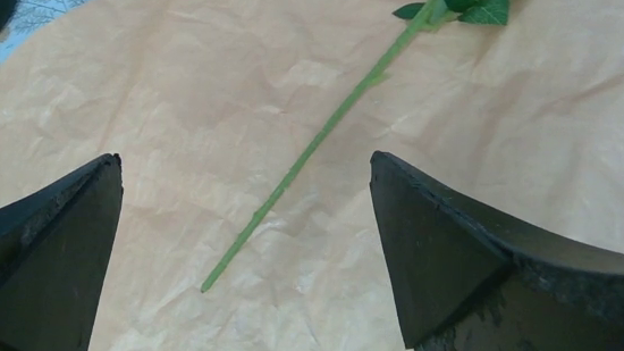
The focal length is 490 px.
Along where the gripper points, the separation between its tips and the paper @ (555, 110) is 9 cm.
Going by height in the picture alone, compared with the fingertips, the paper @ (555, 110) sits higher.
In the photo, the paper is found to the right of the gripper.
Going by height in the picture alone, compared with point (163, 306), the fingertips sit higher.
